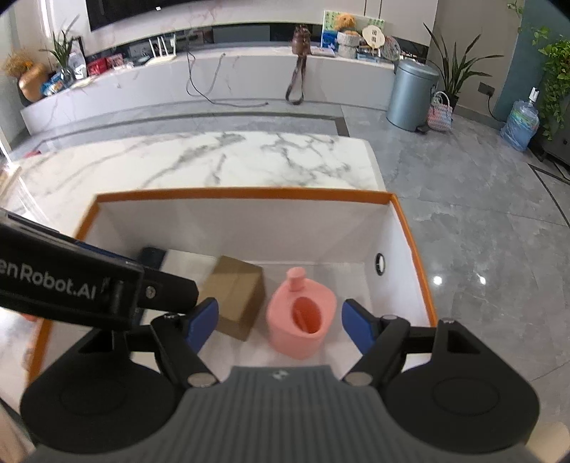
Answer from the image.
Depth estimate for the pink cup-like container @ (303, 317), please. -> ~21.7 centimeters
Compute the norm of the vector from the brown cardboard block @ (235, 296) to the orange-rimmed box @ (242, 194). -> ~8.9 centimeters
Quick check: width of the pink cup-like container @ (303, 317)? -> ~5.3 centimeters
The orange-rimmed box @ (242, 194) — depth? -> ~23.0 centimeters
